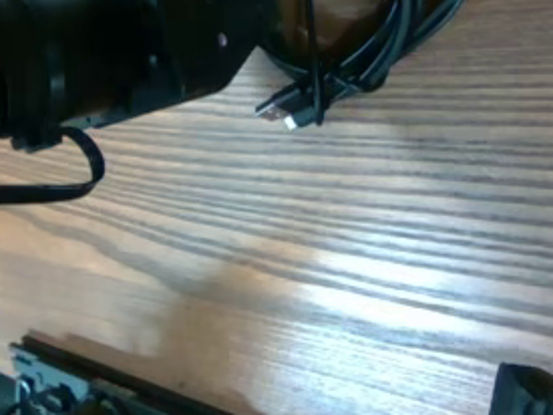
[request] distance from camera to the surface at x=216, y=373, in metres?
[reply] 0.449 metres
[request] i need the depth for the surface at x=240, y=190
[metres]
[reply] 0.383 metres
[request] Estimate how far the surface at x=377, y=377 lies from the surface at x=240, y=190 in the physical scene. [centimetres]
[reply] 12.7 centimetres
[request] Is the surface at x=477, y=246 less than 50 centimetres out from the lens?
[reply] yes
